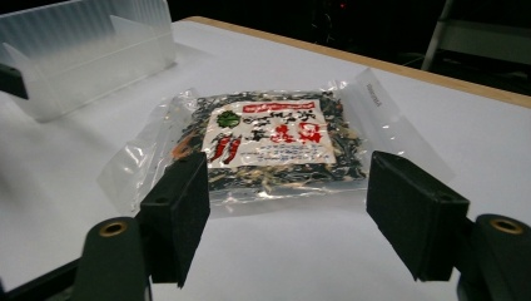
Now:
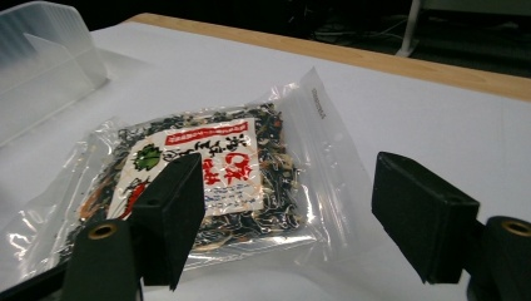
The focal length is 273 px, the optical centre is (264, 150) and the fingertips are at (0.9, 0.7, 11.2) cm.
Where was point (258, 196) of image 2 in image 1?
[330, 154]
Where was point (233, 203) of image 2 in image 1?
[310, 157]
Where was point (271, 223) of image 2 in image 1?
[342, 174]
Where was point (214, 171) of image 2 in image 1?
[290, 133]
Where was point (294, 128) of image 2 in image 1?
[353, 111]
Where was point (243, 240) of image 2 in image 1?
[321, 182]
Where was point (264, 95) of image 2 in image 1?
[324, 86]
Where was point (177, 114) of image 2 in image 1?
[248, 92]
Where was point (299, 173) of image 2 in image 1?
[362, 142]
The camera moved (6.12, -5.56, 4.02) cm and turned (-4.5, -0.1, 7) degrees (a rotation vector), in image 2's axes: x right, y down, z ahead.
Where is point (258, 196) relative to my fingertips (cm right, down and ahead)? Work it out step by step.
In image 1: (330, 154)
Lens distortion: small
With the camera's turn undone = (330, 154) rotated by (4.5, 0.1, -7) degrees = (329, 124)
Disparity in y = 124 - 196 = -72 px
Pixels from centre = 124 - 150 = -26 px
Depth = (focal length * move down - pixels from centre * move ahead) / disparity = (273 * (-5.56) - (-26) * 4.02) / (-72) = (-1517.88 - (-104.52)) / (-72) = -1413.36 / (-72) = 19.6 cm
Right of the camera = (x - centre x) * depth / focal length = (258 - 264) * 19.6 / 273 = -0.4 cm
Down from the camera = (y - centre y) * depth / focal length = (196 - 150) * 19.6 / 273 = 3.3 cm
From the fingertips = (right, down, depth) - fingertips = (-0.4, 3.3, 19.6) - (0.9, 0.7, 11.2) = (-1.3, 2.6, 8.4) cm
Between the fingers? no
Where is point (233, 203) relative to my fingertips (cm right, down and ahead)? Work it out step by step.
In image 1: (310, 157)
Lens distortion: small
With the camera's turn undone = (310, 157) rotated by (4.5, 0.1, -7) degrees = (310, 130)
Disparity in x = 310 - 233 = 77 px
Pixels from centre = 310 - 264 = 46 px
Depth = (focal length * move right - pixels from centre * move ahead) / disparity = (273 * 6.12 - 46 * 4.02) / 77 = (1670.76 - 184.92) / 77 = 1485.84 / 77 = 19.3 cm
Right of the camera = (x - centre x) * depth / focal length = (233 - 264) * 19.3 / 273 = -2.2 cm
Down from the camera = (y - centre y) * depth / focal length = (203 - 150) * 19.3 / 273 = 3.7 cm
From the fingertips = (right, down, depth) - fingertips = (-2.2, 3.7, 19.3) - (0.9, 0.7, 11.2) = (-3.1, 3.0, 8.1) cm
Between the fingers? no
